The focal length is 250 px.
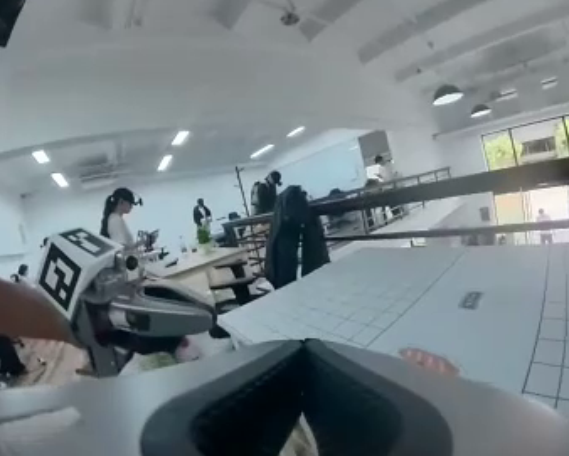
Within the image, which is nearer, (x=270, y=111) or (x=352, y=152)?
(x=270, y=111)

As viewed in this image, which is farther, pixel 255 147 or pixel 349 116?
pixel 255 147

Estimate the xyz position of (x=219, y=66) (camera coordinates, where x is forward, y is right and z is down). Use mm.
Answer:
(2891, -857, -2050)

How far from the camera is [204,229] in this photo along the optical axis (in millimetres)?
2862

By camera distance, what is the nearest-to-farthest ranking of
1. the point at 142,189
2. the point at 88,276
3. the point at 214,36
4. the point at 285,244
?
the point at 88,276 → the point at 285,244 → the point at 214,36 → the point at 142,189

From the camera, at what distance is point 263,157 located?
16.326ft

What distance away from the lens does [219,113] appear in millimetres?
2971

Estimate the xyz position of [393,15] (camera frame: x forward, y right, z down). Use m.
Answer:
(2.930, 1.581, -3.200)

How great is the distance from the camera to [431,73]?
4130mm

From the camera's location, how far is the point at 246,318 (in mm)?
790

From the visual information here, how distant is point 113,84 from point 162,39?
0.804m

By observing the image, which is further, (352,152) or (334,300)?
(352,152)

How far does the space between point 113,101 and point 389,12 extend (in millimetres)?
3881

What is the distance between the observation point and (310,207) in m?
1.548

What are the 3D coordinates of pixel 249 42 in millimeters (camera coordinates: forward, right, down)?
(3017, -512, -2525)

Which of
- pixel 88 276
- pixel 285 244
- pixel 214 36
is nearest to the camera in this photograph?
pixel 88 276

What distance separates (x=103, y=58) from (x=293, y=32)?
102.28 inches

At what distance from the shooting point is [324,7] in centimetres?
276.3

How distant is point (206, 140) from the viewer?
4705mm

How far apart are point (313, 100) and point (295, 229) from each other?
2951mm

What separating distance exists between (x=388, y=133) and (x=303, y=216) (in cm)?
396.6

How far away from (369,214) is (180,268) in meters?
3.388

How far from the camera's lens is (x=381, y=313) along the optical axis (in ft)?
1.967
